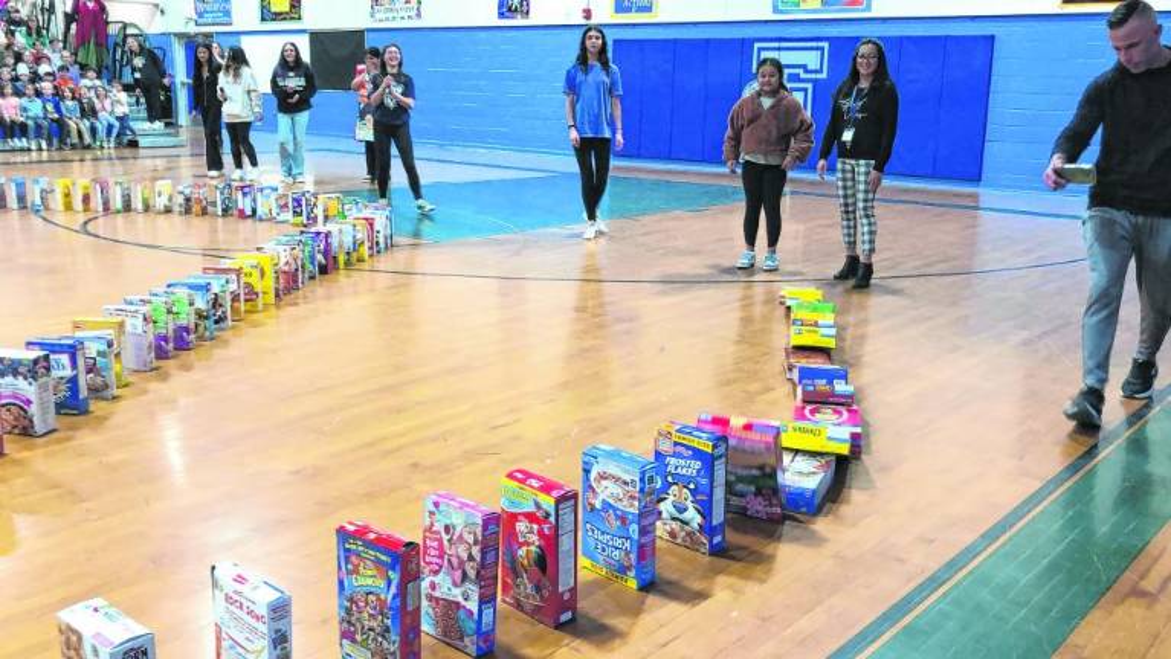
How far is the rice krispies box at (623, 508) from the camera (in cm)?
276.6
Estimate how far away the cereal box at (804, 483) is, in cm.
328.9
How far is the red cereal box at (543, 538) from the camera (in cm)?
257.4
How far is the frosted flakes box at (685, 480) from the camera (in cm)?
294.9
